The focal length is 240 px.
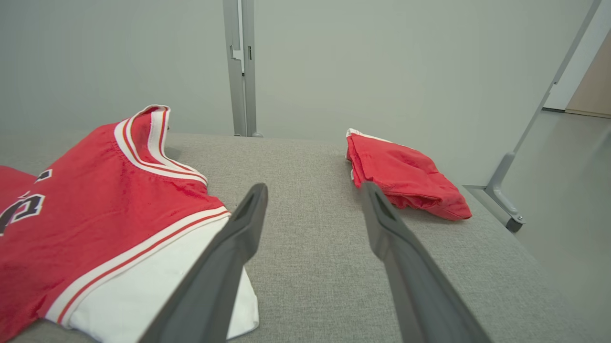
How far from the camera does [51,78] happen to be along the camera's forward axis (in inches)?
26.09

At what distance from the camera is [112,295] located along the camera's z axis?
0.563 feet

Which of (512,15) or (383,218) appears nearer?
(383,218)

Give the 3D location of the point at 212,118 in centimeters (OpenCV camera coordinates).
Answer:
(-29.1, -16.7, 74.7)

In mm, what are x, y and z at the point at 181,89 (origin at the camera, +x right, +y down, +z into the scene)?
(-366, -244, 695)

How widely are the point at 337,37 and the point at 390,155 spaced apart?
47.7 cm

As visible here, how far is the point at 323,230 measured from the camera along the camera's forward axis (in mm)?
261

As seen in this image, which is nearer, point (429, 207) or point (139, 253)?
point (139, 253)

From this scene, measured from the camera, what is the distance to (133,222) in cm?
21.8

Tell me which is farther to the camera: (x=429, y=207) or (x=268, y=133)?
(x=268, y=133)

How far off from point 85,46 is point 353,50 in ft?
2.471

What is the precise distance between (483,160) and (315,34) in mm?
769

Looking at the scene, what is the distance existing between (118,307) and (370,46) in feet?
2.459

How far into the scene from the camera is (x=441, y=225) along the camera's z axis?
0.953 ft

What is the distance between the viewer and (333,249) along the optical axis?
241mm

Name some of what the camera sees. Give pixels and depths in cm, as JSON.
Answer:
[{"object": "white sleeve", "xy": [158, 281], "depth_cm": 18.9}]

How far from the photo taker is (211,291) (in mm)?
61

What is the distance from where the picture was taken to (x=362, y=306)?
198mm
